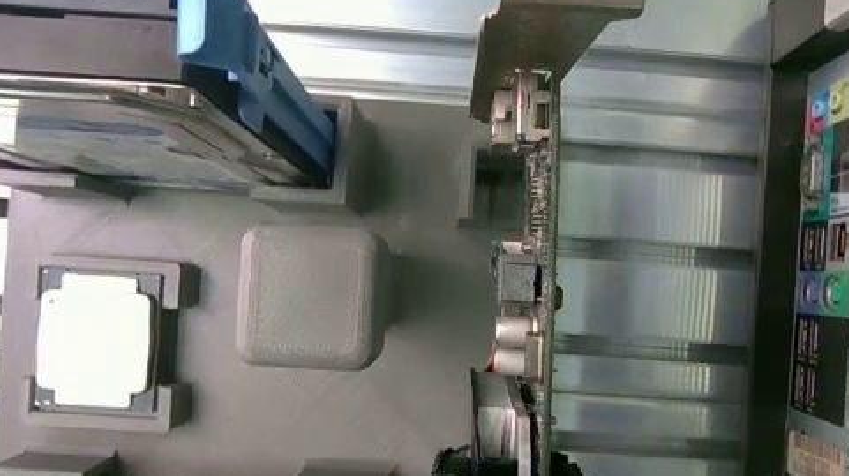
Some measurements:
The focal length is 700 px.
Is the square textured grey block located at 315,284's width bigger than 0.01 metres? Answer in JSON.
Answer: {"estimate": true}
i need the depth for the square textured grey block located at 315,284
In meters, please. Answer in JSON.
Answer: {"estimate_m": 0.138}
